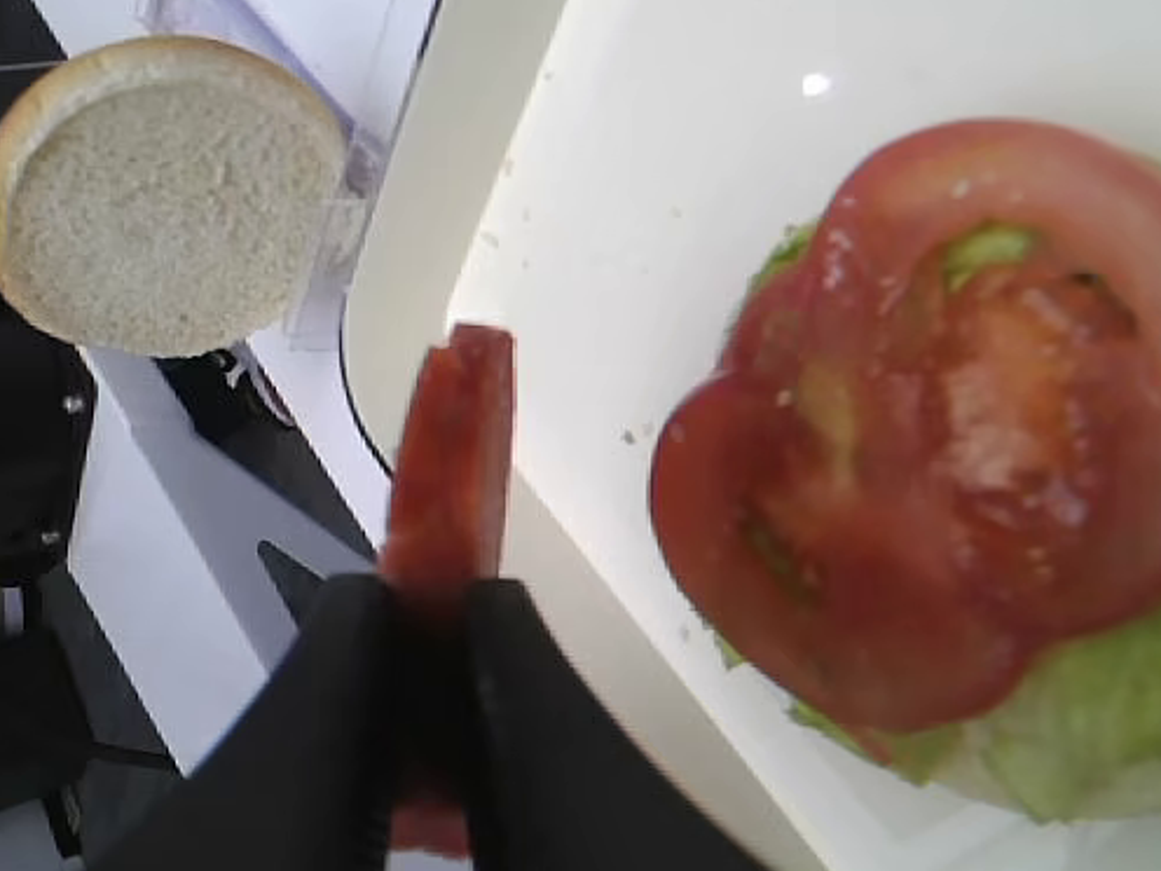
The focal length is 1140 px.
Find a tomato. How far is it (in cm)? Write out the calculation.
Location: (909, 490)
Opposite edges: (911, 136), (911, 729)
Span in pixels = 729 - 136 = 593 px
True span ~ 7.9 cm
Distance from the camera = focal length * true span / span in pixels = 1140 * 7.9 / 593 = 15.2 cm
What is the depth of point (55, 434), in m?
0.419
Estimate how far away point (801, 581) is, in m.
0.168
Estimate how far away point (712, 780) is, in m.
0.209
